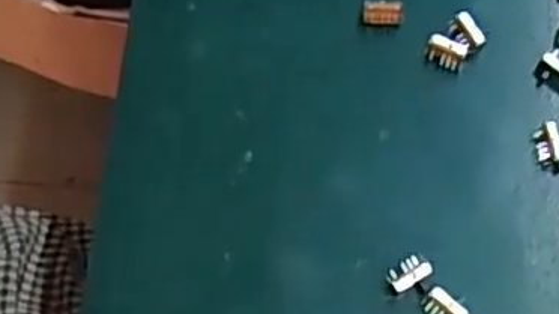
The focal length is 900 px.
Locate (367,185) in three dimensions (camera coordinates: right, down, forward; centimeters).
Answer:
(2.9, 0.9, 29.2)

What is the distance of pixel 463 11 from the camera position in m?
0.30

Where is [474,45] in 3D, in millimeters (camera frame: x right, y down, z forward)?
(65, -37, 300)

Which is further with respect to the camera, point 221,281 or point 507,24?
point 507,24

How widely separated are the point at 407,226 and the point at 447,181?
2.0 centimetres

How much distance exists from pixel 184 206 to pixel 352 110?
6.4cm

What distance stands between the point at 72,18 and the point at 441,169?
1.975ft

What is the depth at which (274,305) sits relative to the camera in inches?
10.94

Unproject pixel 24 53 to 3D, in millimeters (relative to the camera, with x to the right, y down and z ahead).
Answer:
(-258, -105, 930)

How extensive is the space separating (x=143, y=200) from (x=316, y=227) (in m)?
0.06

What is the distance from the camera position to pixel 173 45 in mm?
302

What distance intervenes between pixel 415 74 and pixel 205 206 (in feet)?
0.28

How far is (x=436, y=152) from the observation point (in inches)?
11.66

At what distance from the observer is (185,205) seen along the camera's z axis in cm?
28.6

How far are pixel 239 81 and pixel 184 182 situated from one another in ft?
0.13

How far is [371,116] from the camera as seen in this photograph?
11.73 inches

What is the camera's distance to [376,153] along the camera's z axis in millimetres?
295

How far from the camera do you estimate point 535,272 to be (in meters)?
0.28

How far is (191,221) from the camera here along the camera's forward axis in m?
0.28
